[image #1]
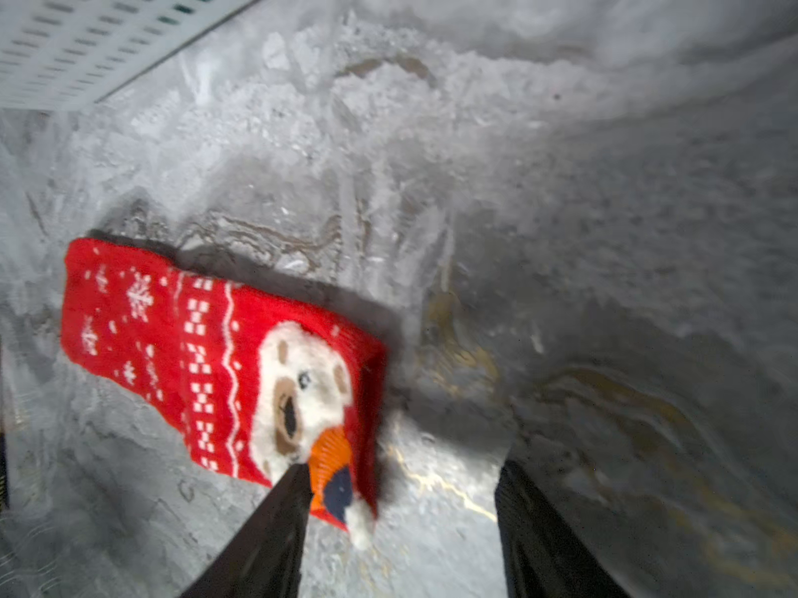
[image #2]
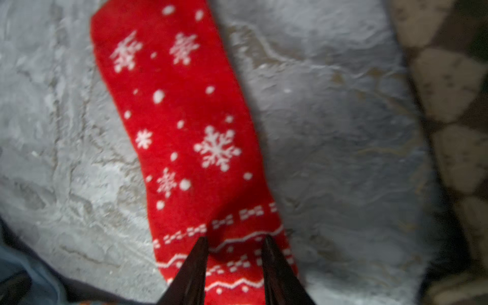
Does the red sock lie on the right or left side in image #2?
left

